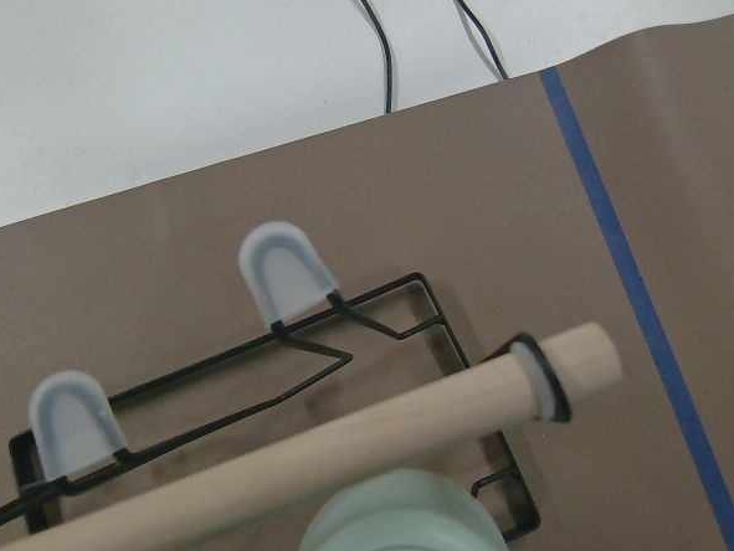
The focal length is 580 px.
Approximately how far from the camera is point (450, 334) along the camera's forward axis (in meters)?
0.291

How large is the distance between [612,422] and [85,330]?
0.919 ft

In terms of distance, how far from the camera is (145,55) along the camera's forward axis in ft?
1.548

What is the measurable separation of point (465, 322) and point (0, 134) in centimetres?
41.1

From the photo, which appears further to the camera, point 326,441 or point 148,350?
point 148,350

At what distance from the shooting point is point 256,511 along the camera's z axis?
0.383ft

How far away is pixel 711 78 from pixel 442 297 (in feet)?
0.626

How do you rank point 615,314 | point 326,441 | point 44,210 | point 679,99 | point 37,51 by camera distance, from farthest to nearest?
point 37,51 → point 44,210 → point 679,99 → point 615,314 → point 326,441

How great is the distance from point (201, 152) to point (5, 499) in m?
0.267

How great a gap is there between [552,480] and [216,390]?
0.570ft

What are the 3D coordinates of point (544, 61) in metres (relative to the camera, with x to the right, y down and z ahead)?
(0.136, -0.165, 0.444)

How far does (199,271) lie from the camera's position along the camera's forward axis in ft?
1.042

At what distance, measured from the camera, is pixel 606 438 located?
0.919ft

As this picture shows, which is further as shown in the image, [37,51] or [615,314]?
[37,51]

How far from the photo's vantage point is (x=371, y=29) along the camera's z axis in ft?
1.514

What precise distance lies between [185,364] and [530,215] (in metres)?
0.201

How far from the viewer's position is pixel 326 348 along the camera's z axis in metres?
0.300

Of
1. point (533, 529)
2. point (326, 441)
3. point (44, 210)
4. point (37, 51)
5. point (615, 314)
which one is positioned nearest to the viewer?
point (326, 441)

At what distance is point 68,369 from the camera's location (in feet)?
1.024

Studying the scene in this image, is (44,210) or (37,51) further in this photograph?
(37,51)

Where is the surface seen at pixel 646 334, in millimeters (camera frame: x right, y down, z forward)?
(140, 30, 290)

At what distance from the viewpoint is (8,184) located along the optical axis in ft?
1.493

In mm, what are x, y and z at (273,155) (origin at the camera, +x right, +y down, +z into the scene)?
(-53, -69, 330)
